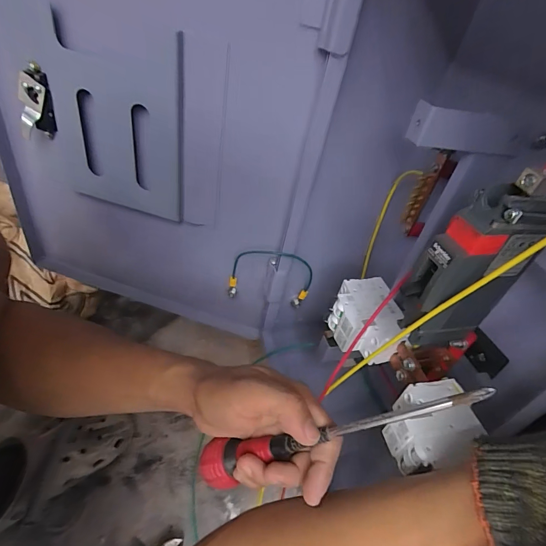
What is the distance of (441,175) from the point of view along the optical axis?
13.25 inches

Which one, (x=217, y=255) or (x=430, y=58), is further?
(x=217, y=255)

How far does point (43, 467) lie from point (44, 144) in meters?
0.443

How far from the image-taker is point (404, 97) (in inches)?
14.91

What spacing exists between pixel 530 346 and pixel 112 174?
46.0 cm

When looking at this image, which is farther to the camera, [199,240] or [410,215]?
[199,240]

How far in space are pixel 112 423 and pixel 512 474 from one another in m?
0.545

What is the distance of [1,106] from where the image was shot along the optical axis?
1.364ft

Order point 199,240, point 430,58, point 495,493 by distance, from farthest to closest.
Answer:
point 199,240
point 430,58
point 495,493

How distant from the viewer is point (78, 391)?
0.306 metres

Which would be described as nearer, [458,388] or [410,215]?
[458,388]

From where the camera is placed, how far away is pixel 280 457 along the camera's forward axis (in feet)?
0.854

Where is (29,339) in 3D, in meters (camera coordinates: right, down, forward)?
(-0.216, 0.059, 0.311)

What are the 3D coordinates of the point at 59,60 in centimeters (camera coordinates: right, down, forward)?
(-22.0, -21.8, 36.1)

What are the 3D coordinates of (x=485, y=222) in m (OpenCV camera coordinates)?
(0.126, -0.030, 0.208)

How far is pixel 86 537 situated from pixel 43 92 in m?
0.583

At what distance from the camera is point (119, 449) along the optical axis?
56.4cm

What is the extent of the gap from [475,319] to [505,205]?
10.7cm

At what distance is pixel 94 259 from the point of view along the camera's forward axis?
1.748 ft

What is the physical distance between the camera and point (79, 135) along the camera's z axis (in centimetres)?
40.7

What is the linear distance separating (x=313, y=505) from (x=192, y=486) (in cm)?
38.5

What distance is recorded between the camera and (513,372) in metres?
0.290

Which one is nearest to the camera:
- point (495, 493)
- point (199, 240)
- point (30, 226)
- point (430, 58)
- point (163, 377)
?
point (495, 493)
